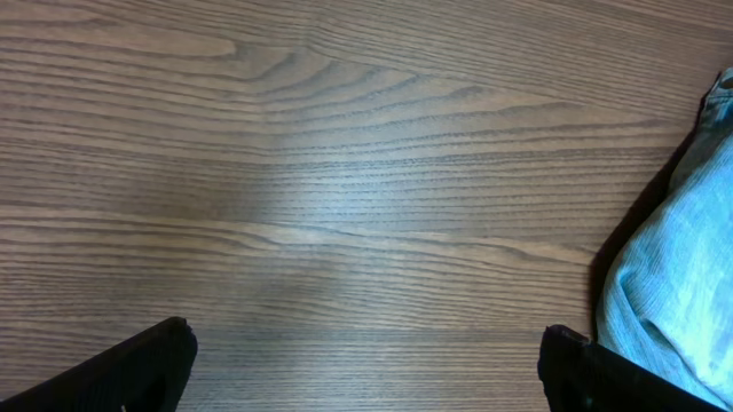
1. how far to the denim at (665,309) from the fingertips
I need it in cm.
about 30.2 cm
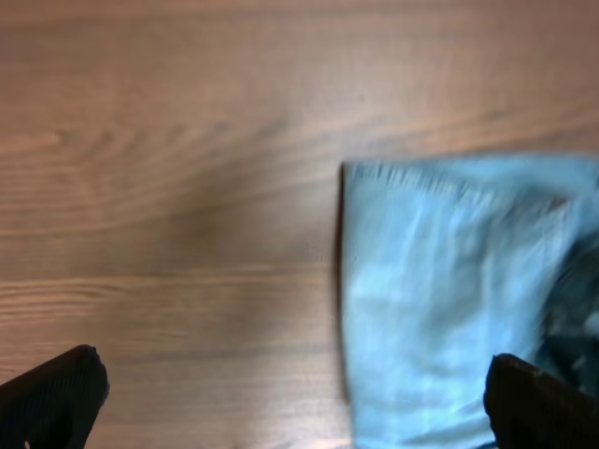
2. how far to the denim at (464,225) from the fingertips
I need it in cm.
about 29.8 cm
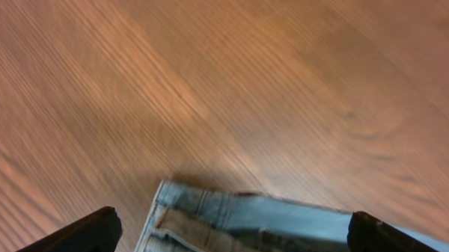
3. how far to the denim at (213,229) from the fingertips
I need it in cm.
about 14.0 cm
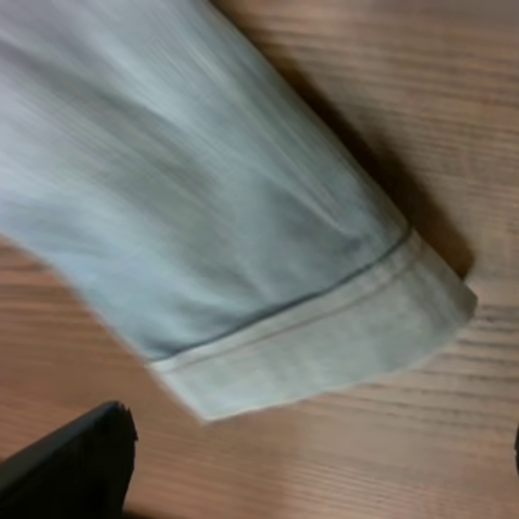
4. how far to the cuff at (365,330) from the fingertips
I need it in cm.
about 6.2 cm
